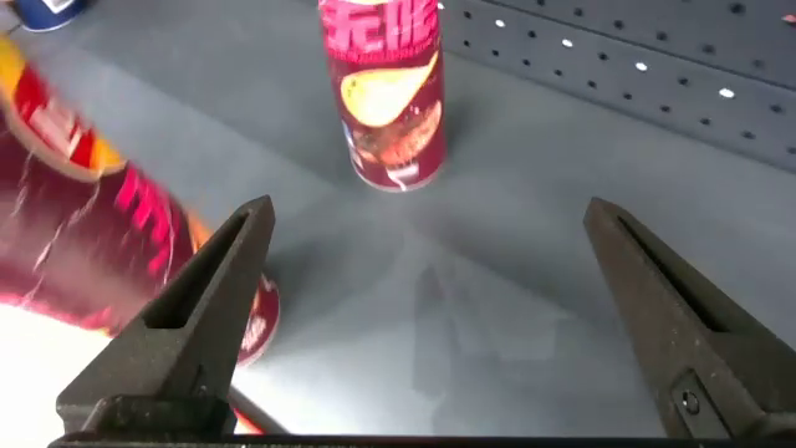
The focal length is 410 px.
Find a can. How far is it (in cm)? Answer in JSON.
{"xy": [382, 45], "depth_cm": 18.0}
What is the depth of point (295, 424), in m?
0.215
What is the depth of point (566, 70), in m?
0.294
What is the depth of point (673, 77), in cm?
25.4
